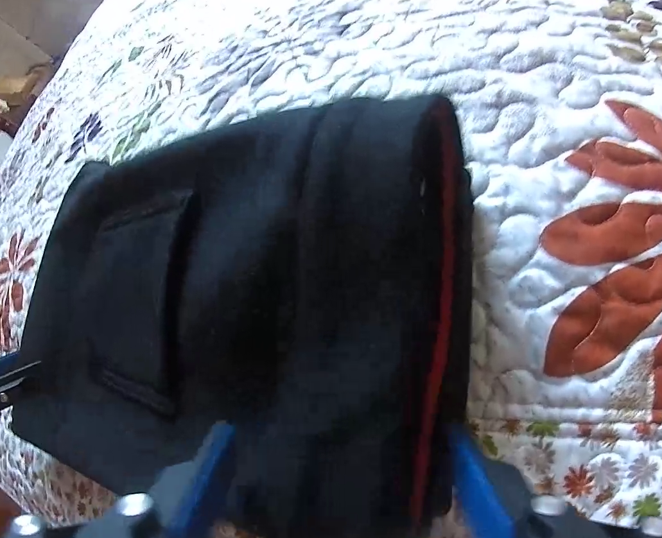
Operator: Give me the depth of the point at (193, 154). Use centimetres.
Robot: 17.9
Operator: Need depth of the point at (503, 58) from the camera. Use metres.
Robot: 0.191
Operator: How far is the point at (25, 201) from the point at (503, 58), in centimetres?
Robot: 56.9
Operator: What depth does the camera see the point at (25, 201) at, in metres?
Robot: 0.423
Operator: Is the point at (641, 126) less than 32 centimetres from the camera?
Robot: yes
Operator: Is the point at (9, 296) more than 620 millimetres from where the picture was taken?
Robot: no
